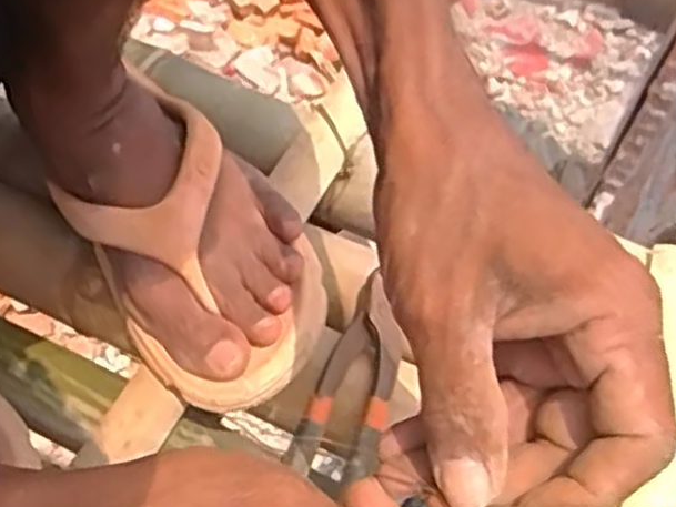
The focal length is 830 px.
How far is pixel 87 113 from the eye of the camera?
0.417m

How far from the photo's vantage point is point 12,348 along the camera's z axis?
466mm

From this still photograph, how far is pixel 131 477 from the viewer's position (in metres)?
0.218

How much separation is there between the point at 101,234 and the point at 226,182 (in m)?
0.075

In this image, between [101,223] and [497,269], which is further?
[101,223]

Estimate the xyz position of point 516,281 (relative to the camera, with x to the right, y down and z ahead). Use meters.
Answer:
(0.052, 0.009, 0.245)

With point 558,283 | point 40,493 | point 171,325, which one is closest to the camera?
point 40,493

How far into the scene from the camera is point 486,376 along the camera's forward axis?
0.817 feet

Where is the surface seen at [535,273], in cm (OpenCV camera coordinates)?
(5.6, 0.6, 24.2)

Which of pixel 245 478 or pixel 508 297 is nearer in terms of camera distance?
pixel 245 478

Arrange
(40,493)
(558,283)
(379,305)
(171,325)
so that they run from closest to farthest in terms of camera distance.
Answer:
(40,493) < (558,283) < (171,325) < (379,305)

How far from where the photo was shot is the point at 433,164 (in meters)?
0.256

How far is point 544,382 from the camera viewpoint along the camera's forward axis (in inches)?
10.64

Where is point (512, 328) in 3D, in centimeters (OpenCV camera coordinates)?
(5.2, 2.3, 25.3)

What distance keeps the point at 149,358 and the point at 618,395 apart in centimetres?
27.0

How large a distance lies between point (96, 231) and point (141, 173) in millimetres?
38

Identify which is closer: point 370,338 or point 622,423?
point 622,423

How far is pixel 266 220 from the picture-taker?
17.75 inches

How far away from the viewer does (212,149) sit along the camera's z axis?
458 mm

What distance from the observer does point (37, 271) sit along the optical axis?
0.484m

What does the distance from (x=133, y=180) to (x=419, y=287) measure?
0.225 meters

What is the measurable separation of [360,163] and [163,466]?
12.89 inches

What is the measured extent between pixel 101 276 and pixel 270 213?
10.8cm
